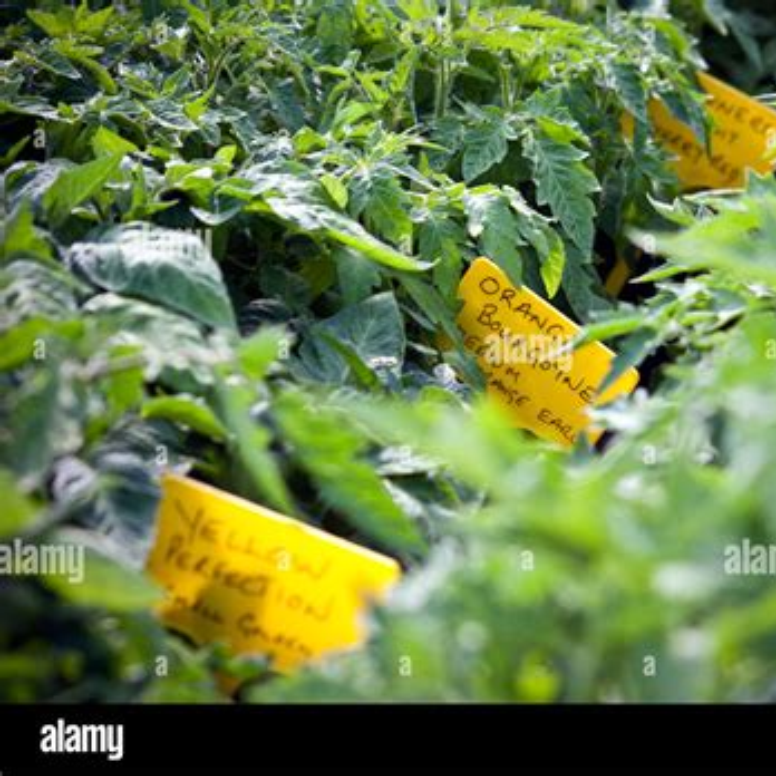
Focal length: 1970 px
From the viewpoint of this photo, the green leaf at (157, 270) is 92.1cm away.
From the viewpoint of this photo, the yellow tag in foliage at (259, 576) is 86.6cm away.
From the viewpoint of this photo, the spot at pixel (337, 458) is 85.1cm away.
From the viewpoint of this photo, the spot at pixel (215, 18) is 117.0cm away.
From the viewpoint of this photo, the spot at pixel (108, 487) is 82.8cm away.
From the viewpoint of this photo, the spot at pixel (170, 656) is 80.0cm away.
